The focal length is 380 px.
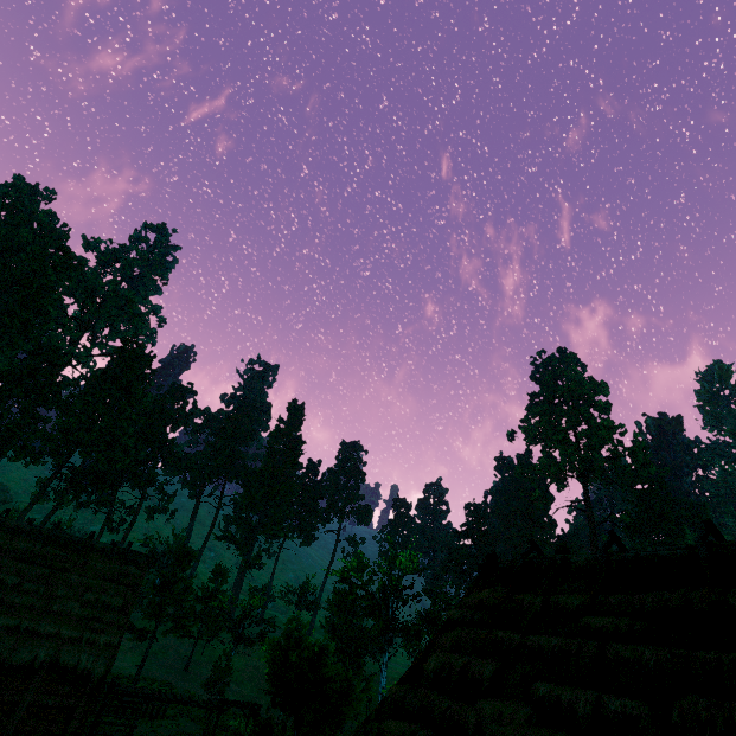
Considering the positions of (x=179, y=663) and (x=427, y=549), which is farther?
(x=427, y=549)

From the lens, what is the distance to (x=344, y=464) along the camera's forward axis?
67.2 m

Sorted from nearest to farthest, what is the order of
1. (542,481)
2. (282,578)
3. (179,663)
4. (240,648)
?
(179,663) → (240,648) → (542,481) → (282,578)

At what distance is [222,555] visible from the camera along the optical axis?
7890cm

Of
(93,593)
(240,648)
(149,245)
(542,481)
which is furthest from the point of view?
(149,245)

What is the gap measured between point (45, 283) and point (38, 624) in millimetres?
42739

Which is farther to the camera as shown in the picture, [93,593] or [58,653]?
[93,593]

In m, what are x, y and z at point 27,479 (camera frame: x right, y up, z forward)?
(-66.02, -21.67, 74.31)

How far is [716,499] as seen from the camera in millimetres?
74519

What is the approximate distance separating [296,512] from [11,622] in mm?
46836

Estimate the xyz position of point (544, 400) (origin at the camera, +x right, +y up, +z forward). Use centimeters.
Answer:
(3033, -554, 6493)

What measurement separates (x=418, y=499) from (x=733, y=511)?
186 feet

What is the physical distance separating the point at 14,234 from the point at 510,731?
75.4 meters

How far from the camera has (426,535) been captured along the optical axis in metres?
68.6

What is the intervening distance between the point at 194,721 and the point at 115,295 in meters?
51.2

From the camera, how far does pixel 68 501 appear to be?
42720mm

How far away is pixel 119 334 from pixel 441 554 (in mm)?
67742

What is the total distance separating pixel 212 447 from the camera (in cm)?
5878

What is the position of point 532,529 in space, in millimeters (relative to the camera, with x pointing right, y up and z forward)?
(27633, -27067, 63572)

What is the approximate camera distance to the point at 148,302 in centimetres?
6798

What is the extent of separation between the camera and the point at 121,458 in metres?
42.8

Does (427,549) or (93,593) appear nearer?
(93,593)

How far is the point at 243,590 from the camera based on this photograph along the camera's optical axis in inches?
2703
